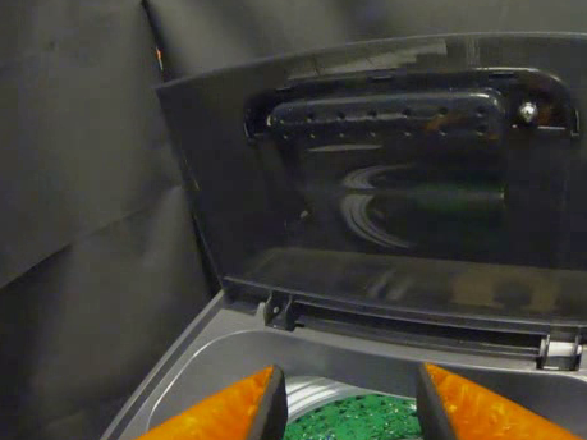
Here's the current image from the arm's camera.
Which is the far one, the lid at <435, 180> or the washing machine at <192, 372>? Farther: the washing machine
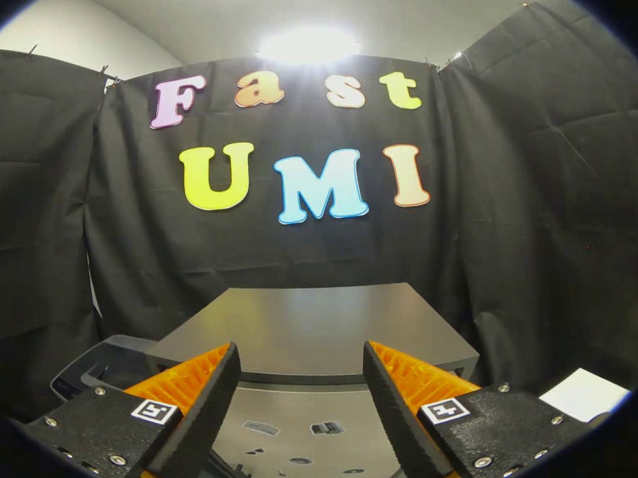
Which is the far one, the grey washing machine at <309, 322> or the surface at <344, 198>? Farther: the surface at <344, 198>
